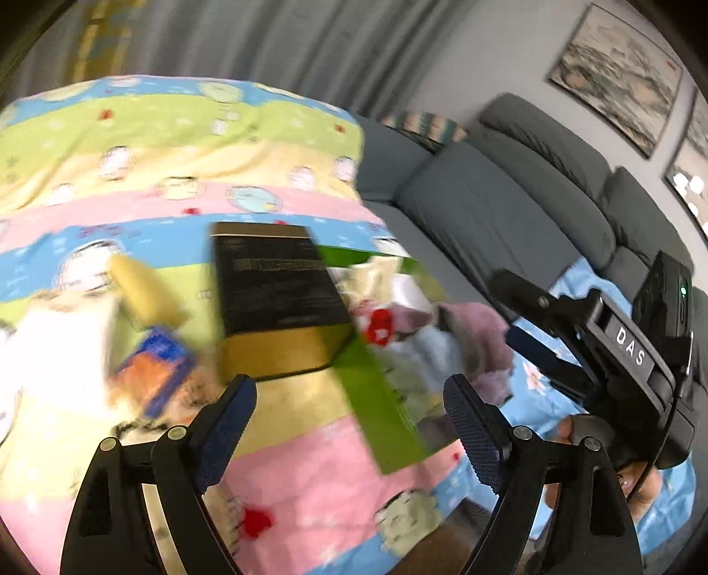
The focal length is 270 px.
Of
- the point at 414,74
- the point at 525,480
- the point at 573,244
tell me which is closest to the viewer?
the point at 525,480

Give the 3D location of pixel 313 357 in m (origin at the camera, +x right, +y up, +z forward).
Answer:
(-0.038, -0.055, 0.271)

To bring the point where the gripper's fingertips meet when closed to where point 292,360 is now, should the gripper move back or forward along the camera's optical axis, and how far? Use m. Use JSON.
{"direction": "forward", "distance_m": 0.128}

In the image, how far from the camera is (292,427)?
0.240m

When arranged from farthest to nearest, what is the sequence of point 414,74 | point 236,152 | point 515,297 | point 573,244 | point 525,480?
point 414,74 → point 573,244 → point 236,152 → point 515,297 → point 525,480

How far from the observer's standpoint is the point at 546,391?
0.563 meters

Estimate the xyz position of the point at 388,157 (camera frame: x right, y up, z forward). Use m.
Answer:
(0.120, 0.464, 0.778)

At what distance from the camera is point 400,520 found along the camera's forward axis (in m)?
0.205

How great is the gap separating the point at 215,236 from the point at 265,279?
0.253 ft

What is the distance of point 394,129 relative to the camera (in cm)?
90.4

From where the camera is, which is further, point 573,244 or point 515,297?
point 573,244

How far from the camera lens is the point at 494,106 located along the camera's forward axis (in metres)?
0.755

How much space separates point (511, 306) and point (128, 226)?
463 millimetres

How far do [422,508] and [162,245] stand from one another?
46.0cm

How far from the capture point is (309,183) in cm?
61.3

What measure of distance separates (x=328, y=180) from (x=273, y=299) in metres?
0.530

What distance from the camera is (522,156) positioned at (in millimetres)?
723

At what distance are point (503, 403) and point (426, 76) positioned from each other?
154.0 centimetres

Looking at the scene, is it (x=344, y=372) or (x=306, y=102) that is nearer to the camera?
(x=344, y=372)

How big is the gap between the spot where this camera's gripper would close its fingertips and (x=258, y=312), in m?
0.108

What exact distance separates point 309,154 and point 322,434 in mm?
593

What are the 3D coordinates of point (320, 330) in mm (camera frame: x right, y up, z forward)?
(-26, -23, 230)

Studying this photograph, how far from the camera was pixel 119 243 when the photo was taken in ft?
0.876

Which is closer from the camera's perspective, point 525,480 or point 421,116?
point 525,480

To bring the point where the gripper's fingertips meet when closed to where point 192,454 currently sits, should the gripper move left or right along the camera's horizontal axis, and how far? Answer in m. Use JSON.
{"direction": "left", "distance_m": 0.046}

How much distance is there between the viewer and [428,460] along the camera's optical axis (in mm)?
266

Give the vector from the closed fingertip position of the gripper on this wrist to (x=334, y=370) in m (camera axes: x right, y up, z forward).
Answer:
(-0.018, -0.041, 0.169)
